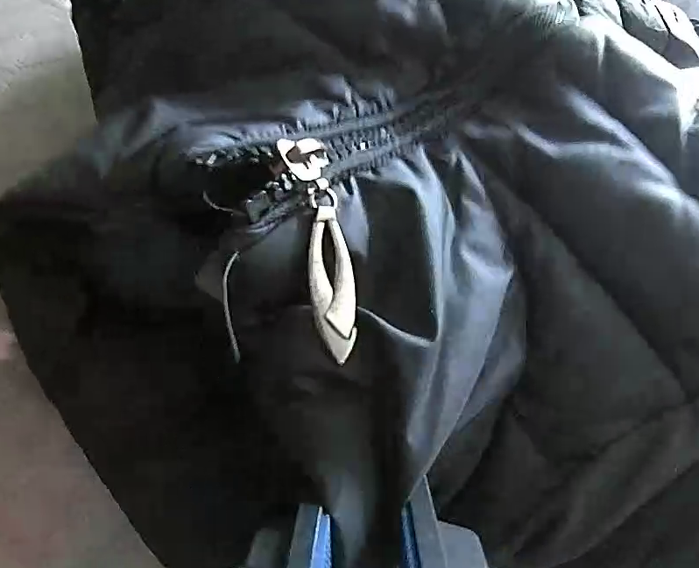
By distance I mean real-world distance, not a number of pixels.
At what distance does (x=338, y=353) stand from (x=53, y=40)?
388mm

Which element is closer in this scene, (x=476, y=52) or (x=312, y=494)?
(x=312, y=494)

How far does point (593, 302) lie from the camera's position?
12.5 cm

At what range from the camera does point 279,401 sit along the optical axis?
0.343 feet

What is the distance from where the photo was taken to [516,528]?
122mm

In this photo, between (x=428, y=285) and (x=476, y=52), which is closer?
(x=428, y=285)

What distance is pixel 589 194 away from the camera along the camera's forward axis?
0.416ft

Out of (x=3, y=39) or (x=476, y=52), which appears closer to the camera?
(x=476, y=52)

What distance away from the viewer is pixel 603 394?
118 millimetres

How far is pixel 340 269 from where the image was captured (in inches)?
4.18

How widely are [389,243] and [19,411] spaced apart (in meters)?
0.170

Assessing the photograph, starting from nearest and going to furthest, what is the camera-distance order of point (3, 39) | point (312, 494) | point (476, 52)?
point (312, 494) < point (476, 52) < point (3, 39)

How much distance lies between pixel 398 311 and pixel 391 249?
0.014m

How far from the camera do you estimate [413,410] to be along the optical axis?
10.0 centimetres

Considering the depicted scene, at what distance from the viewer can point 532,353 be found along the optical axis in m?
0.126

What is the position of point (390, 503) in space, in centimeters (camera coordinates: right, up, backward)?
(0.8, -4.3, -10.0)

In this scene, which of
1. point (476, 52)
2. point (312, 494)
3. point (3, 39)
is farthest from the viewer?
point (3, 39)

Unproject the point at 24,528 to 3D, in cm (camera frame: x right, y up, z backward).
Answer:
(-10.9, -7.8, -14.1)

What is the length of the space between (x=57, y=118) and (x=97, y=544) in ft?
0.839

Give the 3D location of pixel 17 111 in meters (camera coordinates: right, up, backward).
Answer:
(-0.214, 0.116, -0.288)

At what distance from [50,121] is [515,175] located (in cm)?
28.3

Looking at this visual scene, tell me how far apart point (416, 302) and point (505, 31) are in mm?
107

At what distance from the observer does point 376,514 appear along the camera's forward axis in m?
0.099
